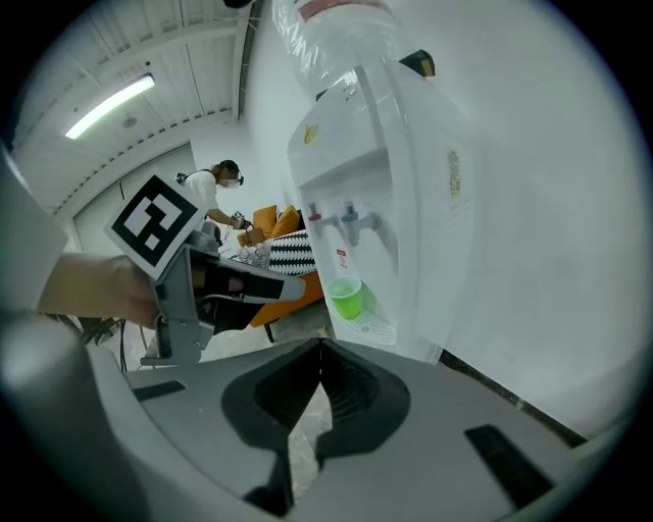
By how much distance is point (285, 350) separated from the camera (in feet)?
0.289

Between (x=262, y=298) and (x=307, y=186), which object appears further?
(x=307, y=186)

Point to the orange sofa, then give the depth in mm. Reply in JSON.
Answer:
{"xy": [284, 306], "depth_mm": 818}

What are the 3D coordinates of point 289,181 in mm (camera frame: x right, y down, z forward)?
(-307, -736, 1278)

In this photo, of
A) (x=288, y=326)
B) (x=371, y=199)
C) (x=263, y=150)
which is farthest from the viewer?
(x=263, y=150)

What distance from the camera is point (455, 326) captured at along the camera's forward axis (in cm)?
39.0

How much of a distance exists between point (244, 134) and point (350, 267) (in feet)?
10.709

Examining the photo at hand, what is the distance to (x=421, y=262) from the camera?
0.512ft

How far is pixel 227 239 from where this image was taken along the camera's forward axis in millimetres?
2668

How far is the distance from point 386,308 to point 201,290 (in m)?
0.279

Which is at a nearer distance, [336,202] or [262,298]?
[262,298]

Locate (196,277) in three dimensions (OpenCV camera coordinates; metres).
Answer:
(-0.103, 0.011, 0.105)

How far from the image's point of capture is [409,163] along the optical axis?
11.4cm

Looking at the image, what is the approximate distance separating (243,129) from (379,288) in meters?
3.392

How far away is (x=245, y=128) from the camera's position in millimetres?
2059

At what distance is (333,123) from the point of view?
0.508 feet

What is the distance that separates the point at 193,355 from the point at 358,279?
28.3cm

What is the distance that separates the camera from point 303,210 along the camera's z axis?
1.167ft
